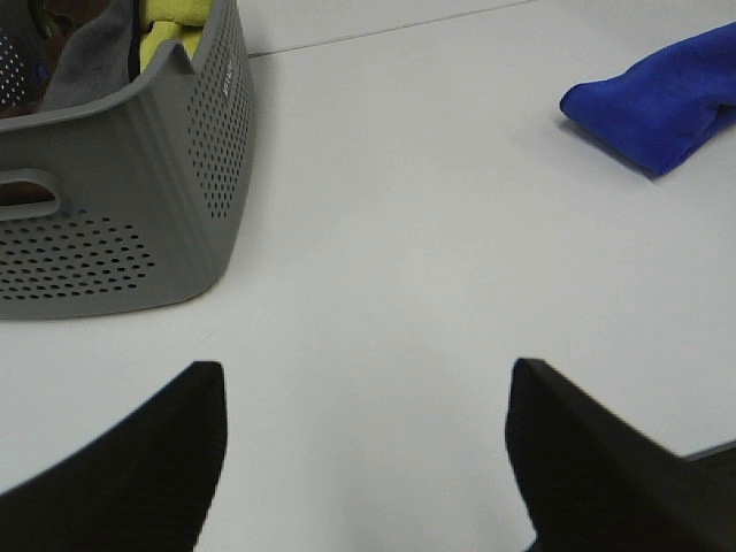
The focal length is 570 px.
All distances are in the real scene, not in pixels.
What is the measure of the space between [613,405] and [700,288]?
0.129m

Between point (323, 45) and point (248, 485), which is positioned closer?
point (248, 485)

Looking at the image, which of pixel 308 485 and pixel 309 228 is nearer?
pixel 308 485

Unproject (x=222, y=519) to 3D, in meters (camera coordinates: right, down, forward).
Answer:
(-0.087, 0.163, 0.348)

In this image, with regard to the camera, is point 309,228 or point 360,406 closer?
point 360,406

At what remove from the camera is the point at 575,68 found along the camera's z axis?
63.3 centimetres

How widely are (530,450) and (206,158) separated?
35.8cm

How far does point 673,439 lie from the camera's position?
0.361m

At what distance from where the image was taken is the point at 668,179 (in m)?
0.511

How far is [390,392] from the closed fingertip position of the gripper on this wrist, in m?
0.282

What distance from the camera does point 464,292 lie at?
0.445m

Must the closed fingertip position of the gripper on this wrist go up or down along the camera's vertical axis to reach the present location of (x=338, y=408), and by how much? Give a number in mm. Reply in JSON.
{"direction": "down", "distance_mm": 77}

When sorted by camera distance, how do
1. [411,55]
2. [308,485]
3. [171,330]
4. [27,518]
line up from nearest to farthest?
[27,518] < [308,485] < [171,330] < [411,55]

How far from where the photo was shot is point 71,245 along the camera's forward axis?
381mm

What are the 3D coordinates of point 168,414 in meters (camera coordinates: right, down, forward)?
(-0.032, 0.026, 0.092)

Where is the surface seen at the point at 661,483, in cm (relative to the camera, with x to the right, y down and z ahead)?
(3.8, 3.0, 7.4)

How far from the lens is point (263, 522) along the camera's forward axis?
34.5 centimetres

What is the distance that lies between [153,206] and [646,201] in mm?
402

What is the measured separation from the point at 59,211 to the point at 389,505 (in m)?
0.271

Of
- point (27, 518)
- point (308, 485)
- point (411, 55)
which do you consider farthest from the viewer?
point (411, 55)

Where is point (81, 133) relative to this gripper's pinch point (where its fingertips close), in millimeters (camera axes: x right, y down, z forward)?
(-155, -95, 190)

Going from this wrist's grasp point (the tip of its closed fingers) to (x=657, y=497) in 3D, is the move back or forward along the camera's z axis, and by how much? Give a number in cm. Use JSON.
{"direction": "back", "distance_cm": 5.0}

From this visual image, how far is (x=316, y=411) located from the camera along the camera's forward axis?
1.277 ft

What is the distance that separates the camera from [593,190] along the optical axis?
0.509m

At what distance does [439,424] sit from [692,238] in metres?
0.266

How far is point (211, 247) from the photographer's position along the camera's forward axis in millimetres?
435

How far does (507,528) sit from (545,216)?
0.850 ft
